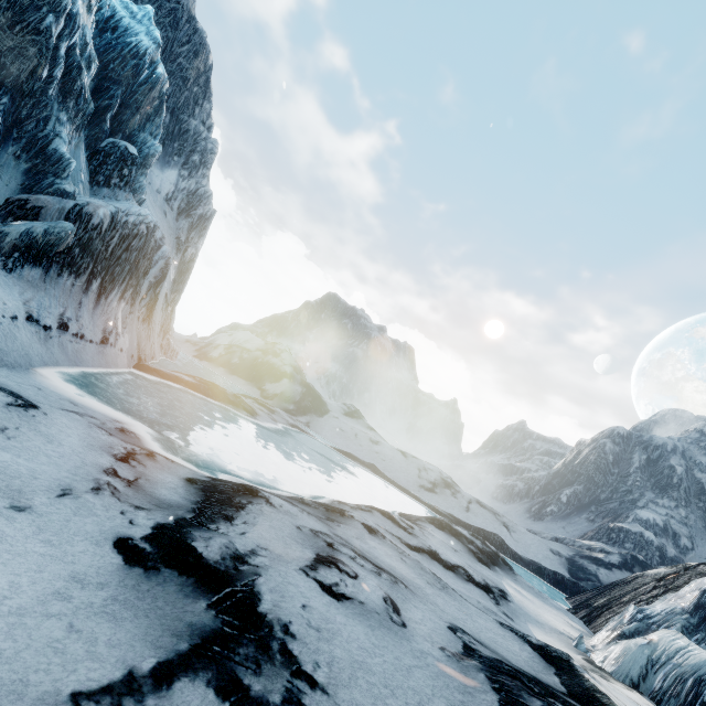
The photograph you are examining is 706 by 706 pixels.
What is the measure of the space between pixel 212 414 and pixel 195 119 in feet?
79.3

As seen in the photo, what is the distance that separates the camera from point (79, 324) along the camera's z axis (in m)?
12.0

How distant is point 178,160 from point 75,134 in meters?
15.0

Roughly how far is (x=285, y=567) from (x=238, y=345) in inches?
1550

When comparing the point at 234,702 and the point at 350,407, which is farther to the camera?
the point at 350,407

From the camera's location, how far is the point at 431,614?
18.5 feet

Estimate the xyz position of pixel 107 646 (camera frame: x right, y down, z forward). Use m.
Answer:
(-1.93, 2.31, 2.78)

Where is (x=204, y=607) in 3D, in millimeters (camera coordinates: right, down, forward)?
(-1478, 2532, 3516)

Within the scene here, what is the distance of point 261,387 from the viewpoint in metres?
37.3

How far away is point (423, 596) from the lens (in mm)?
6504

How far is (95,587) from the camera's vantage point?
330cm

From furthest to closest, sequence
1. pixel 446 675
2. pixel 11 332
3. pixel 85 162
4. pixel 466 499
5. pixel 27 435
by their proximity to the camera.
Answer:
pixel 466 499 → pixel 85 162 → pixel 11 332 → pixel 27 435 → pixel 446 675

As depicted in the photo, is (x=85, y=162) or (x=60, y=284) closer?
(x=60, y=284)

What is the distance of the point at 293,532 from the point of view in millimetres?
6031

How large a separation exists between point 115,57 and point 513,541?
129 ft

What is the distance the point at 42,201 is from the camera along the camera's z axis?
34.4 feet

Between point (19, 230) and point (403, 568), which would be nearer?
point (403, 568)

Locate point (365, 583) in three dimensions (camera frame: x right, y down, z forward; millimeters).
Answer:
(190, 3439, 5277)

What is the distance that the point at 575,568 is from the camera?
2908 centimetres

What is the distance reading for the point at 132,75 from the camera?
13.9 meters

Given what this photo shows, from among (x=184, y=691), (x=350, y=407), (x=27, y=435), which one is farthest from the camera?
(x=350, y=407)

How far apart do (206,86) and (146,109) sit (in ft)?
57.7

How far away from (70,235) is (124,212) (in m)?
2.72
